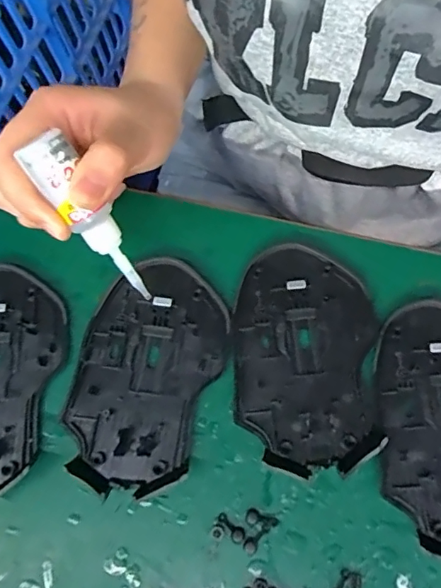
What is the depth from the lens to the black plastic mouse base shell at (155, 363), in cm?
25.6
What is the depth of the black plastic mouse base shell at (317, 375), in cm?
25.7
